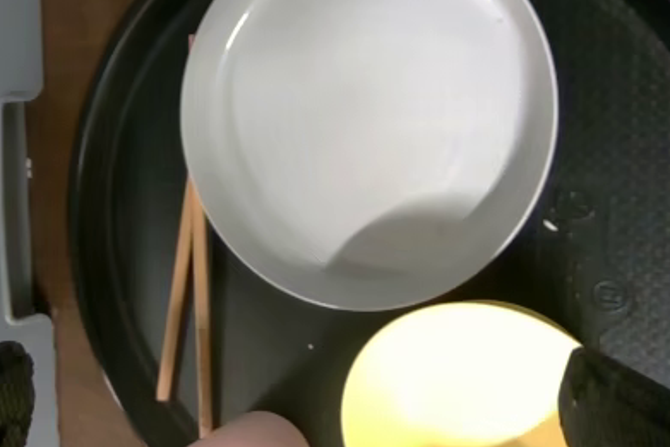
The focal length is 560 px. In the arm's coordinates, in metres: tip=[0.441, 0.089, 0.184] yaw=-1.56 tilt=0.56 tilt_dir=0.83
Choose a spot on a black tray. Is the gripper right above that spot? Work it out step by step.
Black tray: pixel (658, 257)
Going straight down, the gripper lands at: (457, 224)
Error right in the picture ≈ 0.082 m
Error up in the picture ≈ -0.009 m
Picture right, in the arm's axes = (cos(yaw), sin(yaw)) = (cos(-1.56), sin(-1.56)) = (0.011, -1.000)
Picture up, in the arm's axes = (-sin(yaw), cos(yaw)) = (1.000, 0.011)
Move = error right × picture right + error up × picture up = 0.082 × (0.011, -1.000) + (-0.009) × (1.000, 0.011) = (-0.008, -0.082) m
Target = tip + move = (0.441, 0.089) + (-0.008, -0.082) = (0.433, 0.007) m
Distance to move = √((-0.008)² + (-0.082)²) = 0.082 m
Lined up (within 0.02 m)? 0.082 ≥ 0.02, so no
